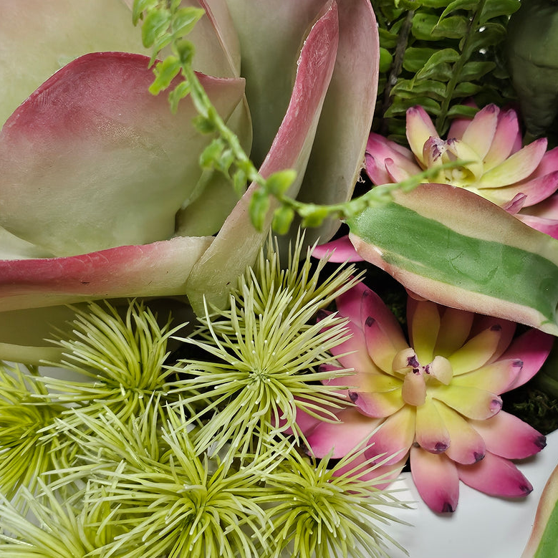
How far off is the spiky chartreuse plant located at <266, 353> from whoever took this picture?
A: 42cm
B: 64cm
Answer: A: 42cm
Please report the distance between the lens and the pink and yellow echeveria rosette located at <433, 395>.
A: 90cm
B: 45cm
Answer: B: 45cm
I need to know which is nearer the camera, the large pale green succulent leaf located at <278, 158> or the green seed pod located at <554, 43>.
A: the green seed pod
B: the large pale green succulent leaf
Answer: B: the large pale green succulent leaf
